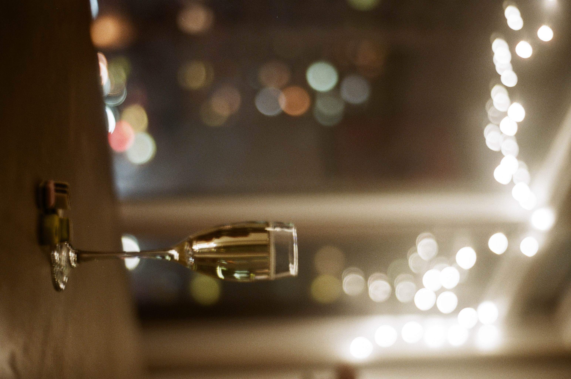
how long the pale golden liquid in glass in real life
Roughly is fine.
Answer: 8 centimeters
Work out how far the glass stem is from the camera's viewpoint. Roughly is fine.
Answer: 56 centimeters
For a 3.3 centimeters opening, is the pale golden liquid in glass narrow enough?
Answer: no
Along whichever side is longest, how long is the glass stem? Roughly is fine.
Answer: 9 centimeters
